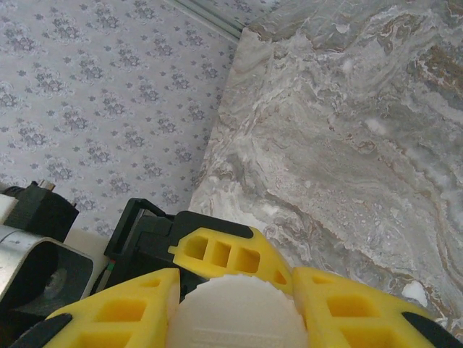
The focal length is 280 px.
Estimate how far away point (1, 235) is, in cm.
8.3
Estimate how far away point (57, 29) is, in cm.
56.8
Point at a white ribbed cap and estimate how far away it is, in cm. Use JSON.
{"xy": [232, 311], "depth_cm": 7.7}
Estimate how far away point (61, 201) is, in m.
0.106
